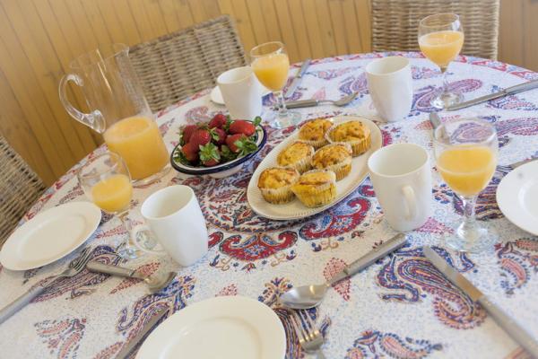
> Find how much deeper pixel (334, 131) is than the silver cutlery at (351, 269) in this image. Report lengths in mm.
Depth difference is 231 millimeters.
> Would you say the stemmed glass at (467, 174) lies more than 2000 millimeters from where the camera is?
No
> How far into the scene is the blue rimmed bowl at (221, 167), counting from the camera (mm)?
Depth: 1188 millimeters.
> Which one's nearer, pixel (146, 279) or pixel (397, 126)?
That's pixel (146, 279).
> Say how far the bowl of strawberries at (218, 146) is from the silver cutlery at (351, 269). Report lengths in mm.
approx 346 millimeters
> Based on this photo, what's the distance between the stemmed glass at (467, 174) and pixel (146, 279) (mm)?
I get 446 millimeters.
